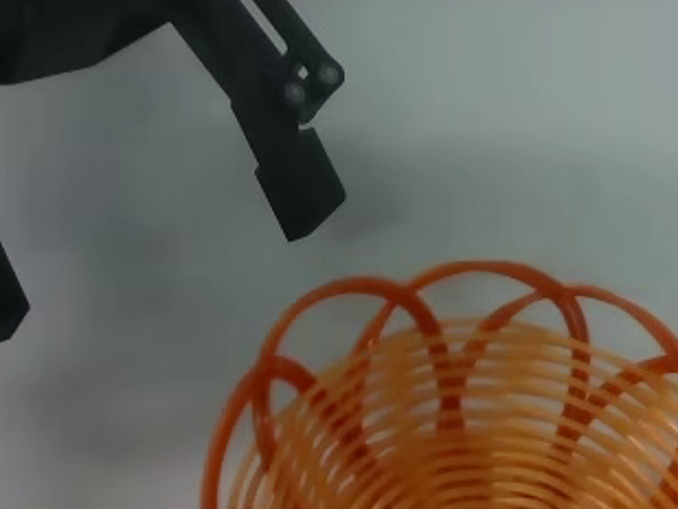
Q: Need depth of the spot at pixel column 95, row 240 from the camera. Use mm.
A: 321
Q: If I'm looking through this camera, how far away is the spot at pixel column 222, row 172 in mm?
A: 338
Q: Is the spot at pixel column 209, row 18 farther from the camera than the spot at pixel column 123, row 347? Write 1 for yes and 0 for no.
A: 0
Q: What is the depth value of the spot at pixel column 398, row 297 in mm?
A: 301
Q: Distance from the spot at pixel column 95, row 240 to the spot at pixel column 14, row 479 in mm?
A: 66
Q: Tell me the distance between the camera and the spot at pixel column 64, row 437. Use mm.
A: 285
